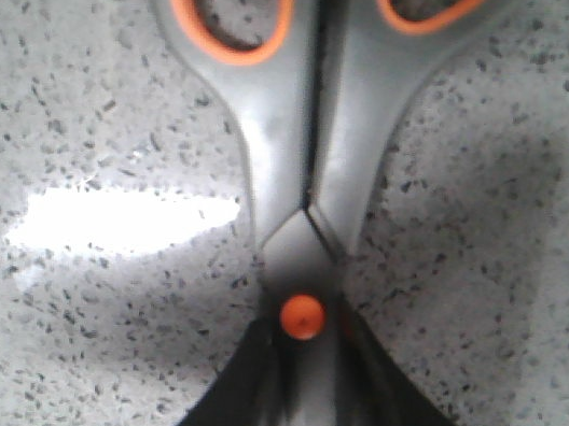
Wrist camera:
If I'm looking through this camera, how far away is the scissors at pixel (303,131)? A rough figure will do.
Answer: 10 cm
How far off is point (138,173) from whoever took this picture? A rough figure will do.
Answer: 12 cm
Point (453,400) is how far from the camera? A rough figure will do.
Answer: 13 cm
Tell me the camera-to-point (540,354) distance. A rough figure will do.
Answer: 13 cm
